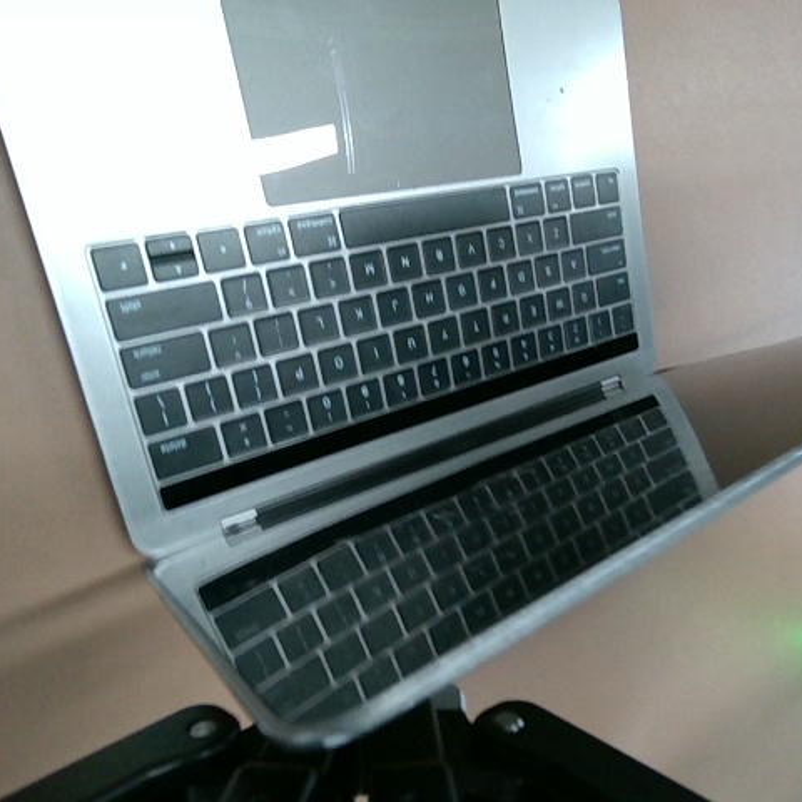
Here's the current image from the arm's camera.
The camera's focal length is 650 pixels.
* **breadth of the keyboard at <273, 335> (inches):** 4.0
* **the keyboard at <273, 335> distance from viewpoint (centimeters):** 27.1
